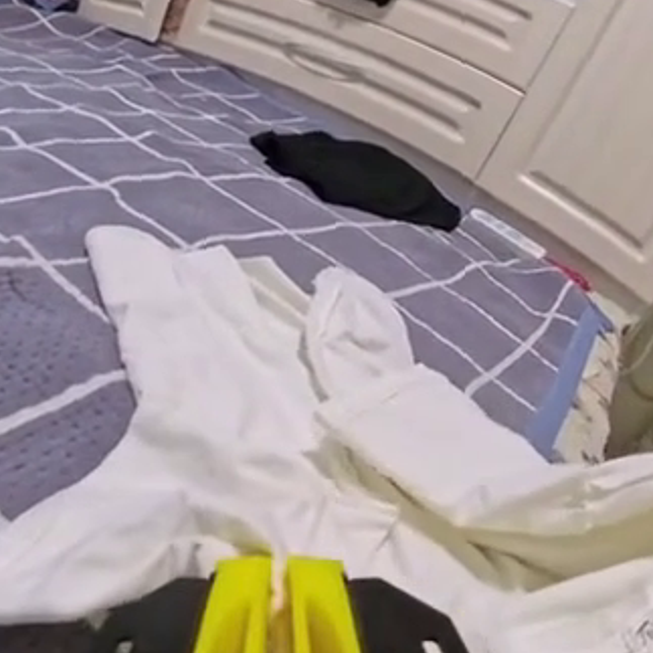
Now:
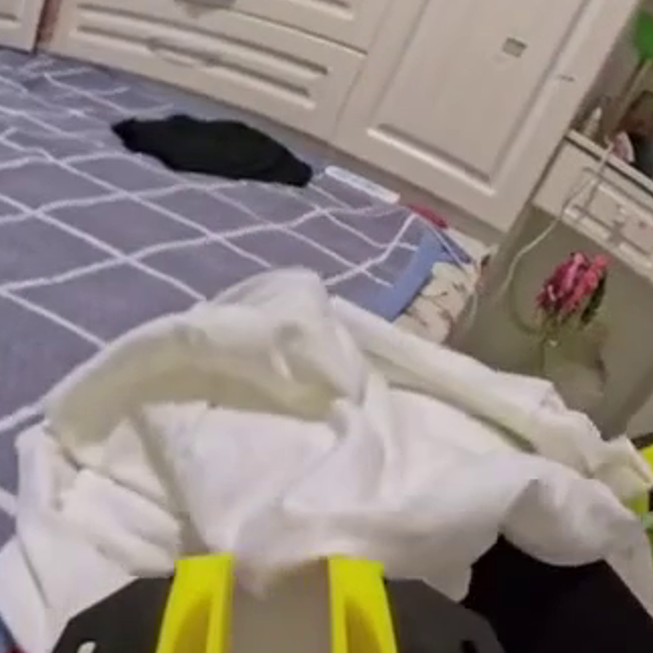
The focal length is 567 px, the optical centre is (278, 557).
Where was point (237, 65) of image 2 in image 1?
[381, 85]
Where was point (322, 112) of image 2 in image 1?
[471, 148]
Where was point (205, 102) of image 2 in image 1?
[342, 119]
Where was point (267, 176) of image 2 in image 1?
[418, 217]
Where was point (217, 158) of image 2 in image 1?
[367, 191]
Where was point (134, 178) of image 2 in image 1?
[287, 208]
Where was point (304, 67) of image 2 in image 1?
[455, 98]
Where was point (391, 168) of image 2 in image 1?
[539, 220]
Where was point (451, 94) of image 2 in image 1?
[611, 149]
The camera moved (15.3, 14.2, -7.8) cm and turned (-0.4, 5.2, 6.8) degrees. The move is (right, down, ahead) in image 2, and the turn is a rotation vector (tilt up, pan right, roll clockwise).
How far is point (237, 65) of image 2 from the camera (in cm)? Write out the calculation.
In image 1: (381, 85)
Lens distortion: too large to triangulate
Estimated depth ~ 143.3 cm
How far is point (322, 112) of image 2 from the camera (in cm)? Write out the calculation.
In image 1: (471, 148)
Lens distortion: too large to triangulate
Estimated depth ~ 144.1 cm
